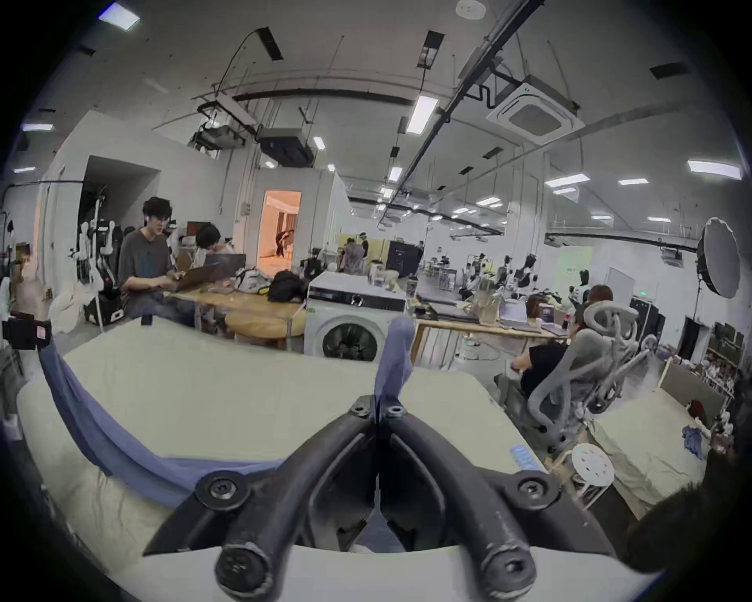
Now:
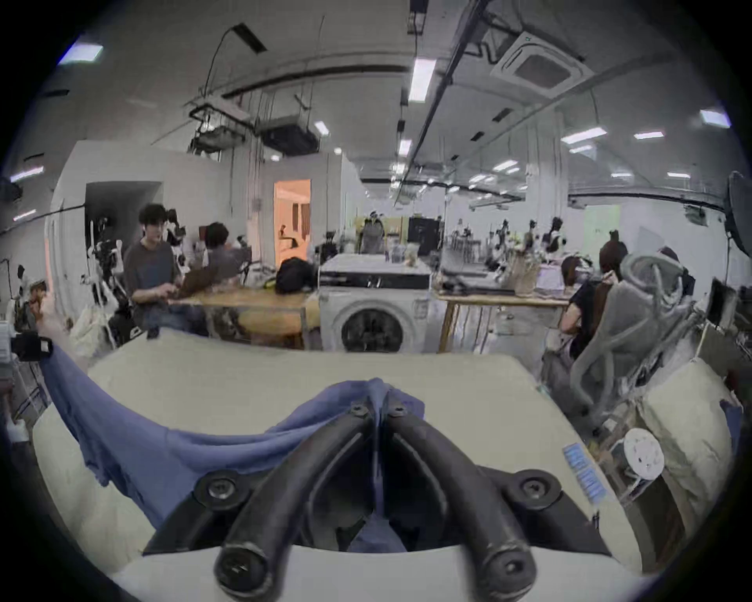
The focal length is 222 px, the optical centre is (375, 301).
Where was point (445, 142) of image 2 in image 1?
[435, 172]
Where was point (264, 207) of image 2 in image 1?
[253, 212]
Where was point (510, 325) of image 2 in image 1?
[476, 350]
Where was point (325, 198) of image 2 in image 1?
[313, 212]
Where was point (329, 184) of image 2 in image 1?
[319, 199]
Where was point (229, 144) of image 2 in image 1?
[229, 144]
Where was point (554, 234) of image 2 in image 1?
[526, 270]
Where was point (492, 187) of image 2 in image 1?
[474, 219]
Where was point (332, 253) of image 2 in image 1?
[317, 269]
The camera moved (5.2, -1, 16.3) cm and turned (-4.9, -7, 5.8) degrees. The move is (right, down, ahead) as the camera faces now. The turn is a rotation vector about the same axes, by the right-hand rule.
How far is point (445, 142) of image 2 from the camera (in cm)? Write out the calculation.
Match in image 1: (435, 172)
Lens distortion: too large to triangulate
Estimated depth ≈ 657.8 cm
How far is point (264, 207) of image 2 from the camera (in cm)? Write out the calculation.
Match in image 1: (253, 212)
Lens distortion: too large to triangulate
Estimated depth ≈ 542.2 cm
